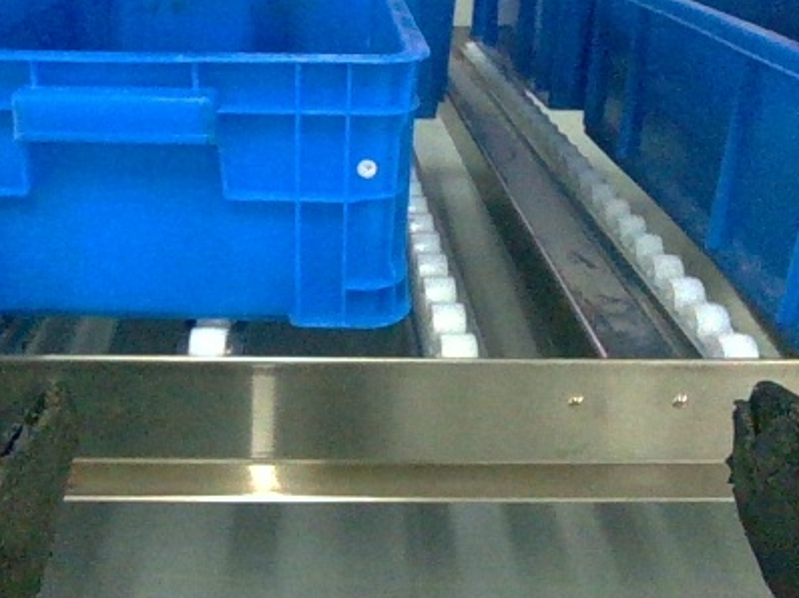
In image terms, is the large blue crate located at 179,139 left of the end effector?
[A] Yes [B] No
A
Would a 150 mm advance of the TCP along its approach vector fall short of the large blue crate located at 179,139?
[A] No [B] Yes
B
